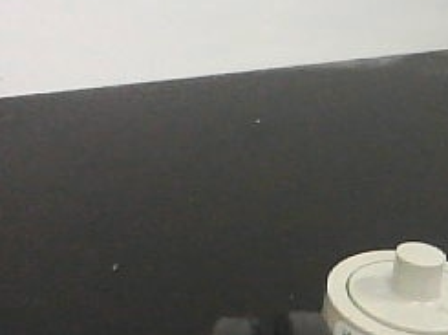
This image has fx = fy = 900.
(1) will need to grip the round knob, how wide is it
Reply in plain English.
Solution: Maybe 2 cm.
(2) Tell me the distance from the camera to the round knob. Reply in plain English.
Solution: Roughly 39 cm from the viewpoint.
